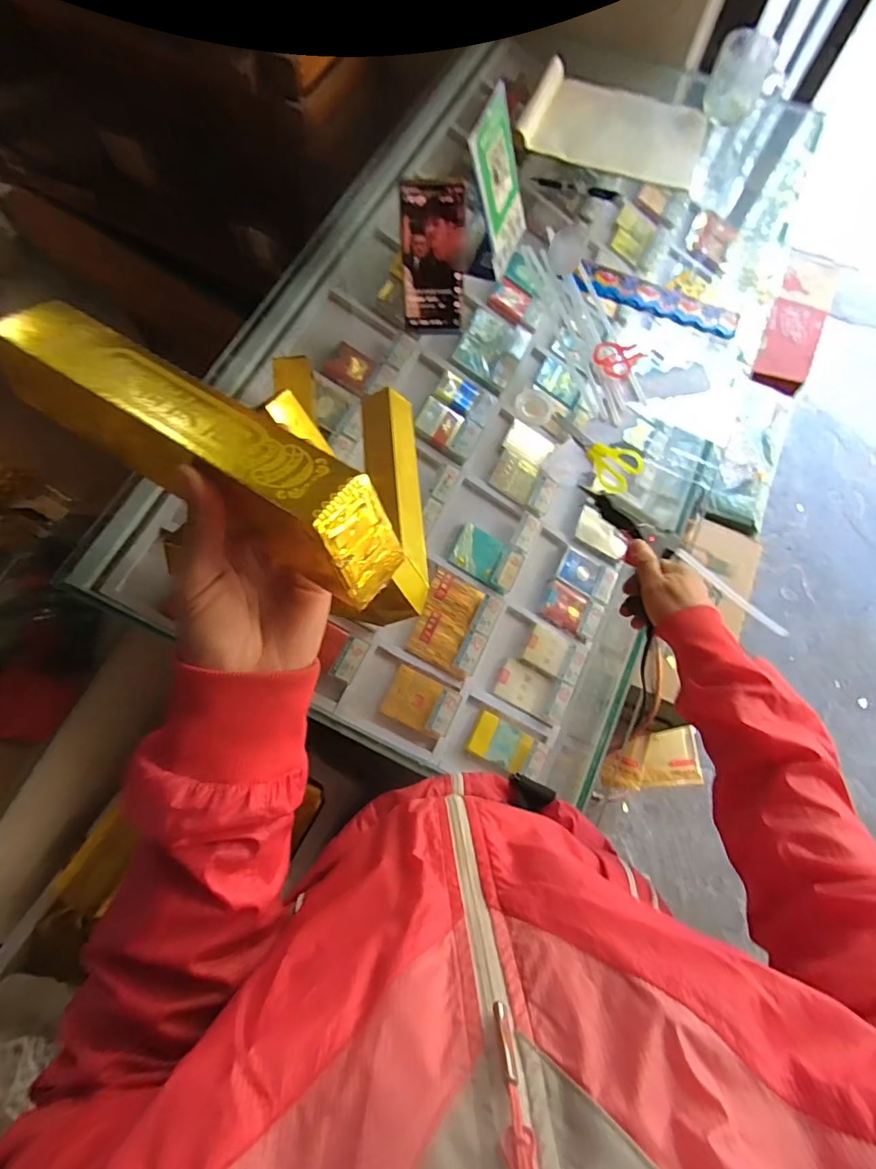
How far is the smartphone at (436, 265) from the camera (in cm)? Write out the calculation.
Edges: (432, 181), (432, 333)
Physical span parallel to the image plane ~ 17.9 cm
Apparent span = 333 - 181 = 152 px
Focal length ~ 530 px
Distance from the camera = focal length * physical span / apparent span = 530 * 17.9 / 152 = 62.4 cm
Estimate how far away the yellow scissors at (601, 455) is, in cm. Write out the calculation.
Edges: (548, 460), (644, 460)
Physical span parallel to the image plane ~ 11.4 cm
Apparent span = 644 - 548 = 96 px
Distance from the camera = focal length * physical span / apparent span = 530 * 11.4 / 96 = 62.9 cm
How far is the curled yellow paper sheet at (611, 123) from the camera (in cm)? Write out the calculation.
Edges: (529, 99), (698, 162)
Physical span parallel to the image plane ~ 27.3 cm
Apparent span = sqrt((698 - 529)**2 + (162 - 99)**2) = 180 px
Distance from the camera = focal length * physical span / apparent span = 530 * 27.3 / 180 = 80.4 cm
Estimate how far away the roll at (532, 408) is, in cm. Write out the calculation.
Edges: (514, 408), (554, 408)
Physical span parallel to the image plane ~ 5.1 cm
Apparent span = 554 - 514 = 40 px
Distance from the camera = focal length * physical span / apparent span = 530 * 5.1 / 40 = 67.6 cm
